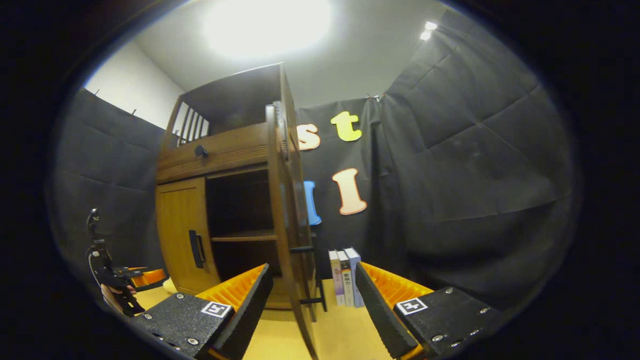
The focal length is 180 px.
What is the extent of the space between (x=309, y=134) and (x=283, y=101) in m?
0.650

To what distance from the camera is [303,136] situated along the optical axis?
46.35 inches

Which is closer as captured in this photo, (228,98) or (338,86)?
(228,98)

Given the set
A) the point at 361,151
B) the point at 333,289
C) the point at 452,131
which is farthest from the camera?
the point at 361,151

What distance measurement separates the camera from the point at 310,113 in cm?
127.8

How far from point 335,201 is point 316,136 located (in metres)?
0.535

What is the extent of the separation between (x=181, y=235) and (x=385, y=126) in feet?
4.000

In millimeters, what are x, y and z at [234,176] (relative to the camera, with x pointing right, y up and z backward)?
(-273, 14, -505)

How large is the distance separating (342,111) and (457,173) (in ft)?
3.276

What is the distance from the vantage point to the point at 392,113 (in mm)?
934

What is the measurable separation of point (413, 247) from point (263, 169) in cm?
78.1

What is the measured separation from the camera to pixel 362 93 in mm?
1329

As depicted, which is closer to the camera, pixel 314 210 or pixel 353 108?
pixel 314 210

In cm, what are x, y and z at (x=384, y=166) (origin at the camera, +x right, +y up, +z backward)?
(38.5, 9.5, -99.0)

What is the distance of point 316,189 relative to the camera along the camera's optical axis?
1064mm

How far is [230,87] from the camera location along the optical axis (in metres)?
0.701

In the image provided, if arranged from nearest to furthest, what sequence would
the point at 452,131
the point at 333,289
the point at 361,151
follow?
the point at 452,131 → the point at 333,289 → the point at 361,151

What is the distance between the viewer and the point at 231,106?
0.855 meters

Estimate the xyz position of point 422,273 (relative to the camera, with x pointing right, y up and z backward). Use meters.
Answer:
(0.532, -0.535, -0.651)

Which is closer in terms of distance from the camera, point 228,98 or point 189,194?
point 189,194

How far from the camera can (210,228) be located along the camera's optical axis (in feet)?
1.466

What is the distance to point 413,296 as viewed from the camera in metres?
0.072

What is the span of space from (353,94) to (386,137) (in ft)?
2.191
